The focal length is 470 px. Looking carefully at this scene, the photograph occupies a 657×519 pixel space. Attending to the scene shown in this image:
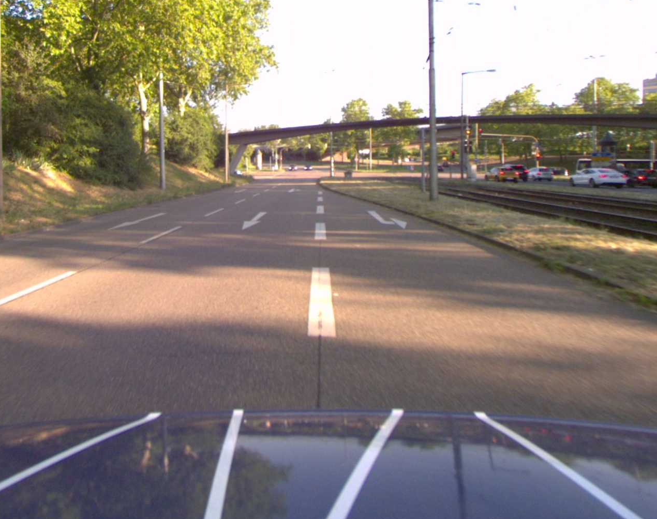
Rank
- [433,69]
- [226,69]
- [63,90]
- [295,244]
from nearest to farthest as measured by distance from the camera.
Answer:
[295,244] → [433,69] → [63,90] → [226,69]

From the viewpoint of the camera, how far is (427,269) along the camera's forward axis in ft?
27.6

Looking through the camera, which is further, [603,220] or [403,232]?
[603,220]

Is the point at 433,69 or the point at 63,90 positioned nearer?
the point at 433,69

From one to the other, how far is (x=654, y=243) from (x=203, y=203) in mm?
17076

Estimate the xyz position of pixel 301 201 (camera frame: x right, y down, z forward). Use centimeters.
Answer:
(-153, -298, 2395)

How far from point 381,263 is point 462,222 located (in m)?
5.03

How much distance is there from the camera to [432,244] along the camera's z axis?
10.8 m

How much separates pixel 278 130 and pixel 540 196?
34.9m

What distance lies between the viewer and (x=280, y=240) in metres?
11.4

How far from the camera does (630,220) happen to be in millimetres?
15842

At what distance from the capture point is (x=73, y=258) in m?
8.75

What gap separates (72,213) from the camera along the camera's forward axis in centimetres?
1547

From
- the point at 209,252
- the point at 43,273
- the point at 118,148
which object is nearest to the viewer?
the point at 43,273

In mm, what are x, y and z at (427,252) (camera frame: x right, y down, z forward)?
(1796, -204, 9849)

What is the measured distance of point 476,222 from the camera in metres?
13.2

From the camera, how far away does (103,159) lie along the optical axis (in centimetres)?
2295

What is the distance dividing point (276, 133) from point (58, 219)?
44.6m

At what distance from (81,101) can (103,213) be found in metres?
11.7

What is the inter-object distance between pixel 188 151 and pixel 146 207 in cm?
2440

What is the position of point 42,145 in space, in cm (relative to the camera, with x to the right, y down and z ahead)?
(-1432, -551, 2077)

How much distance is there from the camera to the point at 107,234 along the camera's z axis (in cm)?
1206

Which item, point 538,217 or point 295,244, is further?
point 538,217
